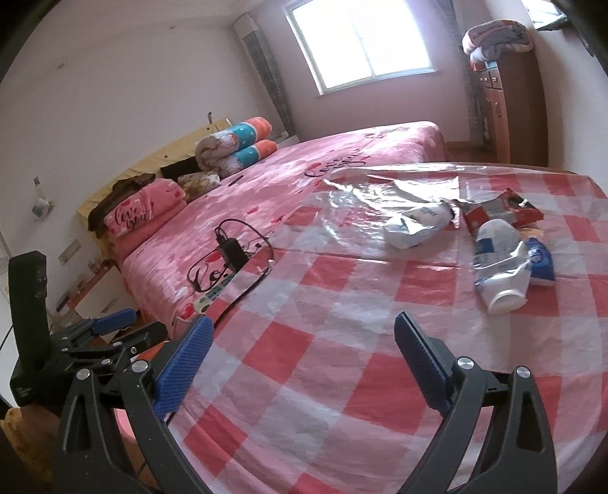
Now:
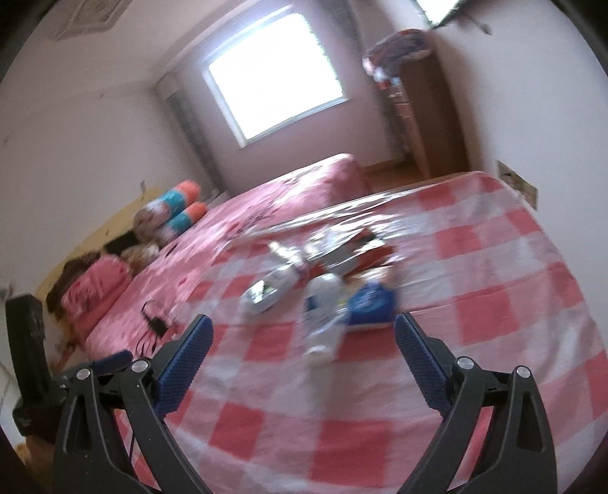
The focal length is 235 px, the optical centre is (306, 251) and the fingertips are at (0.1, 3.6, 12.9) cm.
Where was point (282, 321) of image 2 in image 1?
[438, 261]
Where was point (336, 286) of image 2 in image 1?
[516, 233]
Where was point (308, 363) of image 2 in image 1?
[491, 309]
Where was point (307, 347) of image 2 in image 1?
[490, 291]
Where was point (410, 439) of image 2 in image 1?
[570, 396]
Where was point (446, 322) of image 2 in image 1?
[586, 294]
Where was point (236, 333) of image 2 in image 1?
[375, 267]
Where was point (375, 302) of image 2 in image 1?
[542, 259]
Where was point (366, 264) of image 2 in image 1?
[522, 223]
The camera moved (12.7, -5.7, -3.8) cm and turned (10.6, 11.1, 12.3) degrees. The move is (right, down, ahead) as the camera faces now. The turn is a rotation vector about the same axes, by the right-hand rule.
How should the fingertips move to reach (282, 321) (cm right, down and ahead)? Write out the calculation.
In image 1: (438, 261)
Lens distortion: too large to triangulate
Depth by eye: about 27.2 cm
Right of the camera: about -2.9 cm
Down from the camera: about 8.4 cm
Offset = (right, down, depth) - fingertips = (-2.9, 8.4, 27.2) - (0.1, 3.6, 12.9) = (-3.0, 4.8, 14.3) cm
Would closing now pinch that exact spot? no
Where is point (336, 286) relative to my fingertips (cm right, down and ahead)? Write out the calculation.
In image 1: (516, 233)
Lens distortion: too large to triangulate
Depth by eye: about 22.7 cm
Right of the camera = (x - centre x) * depth / focal length = (336 - 306) * 22.7 / 235 = 2.9 cm
Down from the camera = (y - centre y) * depth / focal length = (286 - 251) * 22.7 / 235 = 3.4 cm
Offset = (right, down, depth) - fingertips = (2.9, 3.4, 22.7) - (0.1, 3.6, 12.9) = (2.8, -0.2, 9.8) cm
Would closing now pinch that exact spot? no
